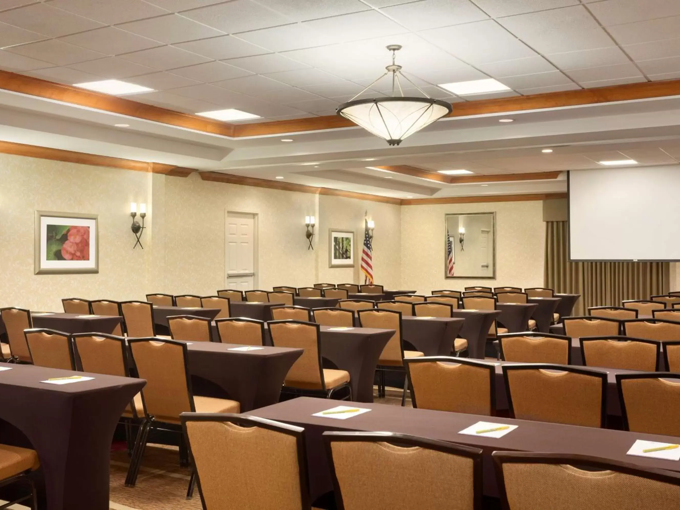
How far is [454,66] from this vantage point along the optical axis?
251 inches

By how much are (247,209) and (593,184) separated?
6.34 metres

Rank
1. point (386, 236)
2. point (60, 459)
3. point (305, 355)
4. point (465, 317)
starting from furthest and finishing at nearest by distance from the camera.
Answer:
point (386, 236) > point (465, 317) > point (305, 355) > point (60, 459)

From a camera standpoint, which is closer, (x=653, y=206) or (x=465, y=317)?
(x=465, y=317)

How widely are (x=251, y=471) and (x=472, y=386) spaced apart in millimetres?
1477

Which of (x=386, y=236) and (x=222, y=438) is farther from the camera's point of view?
(x=386, y=236)

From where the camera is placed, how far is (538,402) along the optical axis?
329 cm

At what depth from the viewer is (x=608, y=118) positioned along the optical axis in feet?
26.0

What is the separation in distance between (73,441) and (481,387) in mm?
1852

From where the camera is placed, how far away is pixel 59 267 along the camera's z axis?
9616 mm

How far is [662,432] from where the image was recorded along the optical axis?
299 cm

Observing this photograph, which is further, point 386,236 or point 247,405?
point 386,236

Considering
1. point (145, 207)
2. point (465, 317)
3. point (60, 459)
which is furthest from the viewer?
point (145, 207)

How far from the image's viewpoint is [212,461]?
2.28 meters

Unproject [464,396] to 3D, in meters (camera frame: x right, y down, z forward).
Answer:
(0.60, 0.68, 3.41)

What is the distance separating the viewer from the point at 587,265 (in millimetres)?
15448

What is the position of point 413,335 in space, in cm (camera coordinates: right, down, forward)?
(68, 74, 652)

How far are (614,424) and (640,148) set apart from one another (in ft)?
23.9

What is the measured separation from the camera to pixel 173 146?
9.71m

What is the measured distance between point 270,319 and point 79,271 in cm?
341

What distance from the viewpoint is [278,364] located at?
4345mm

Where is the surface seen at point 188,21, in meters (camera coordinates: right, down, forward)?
(-1.11, -1.70, 5.16)

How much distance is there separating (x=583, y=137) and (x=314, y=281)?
7.61m
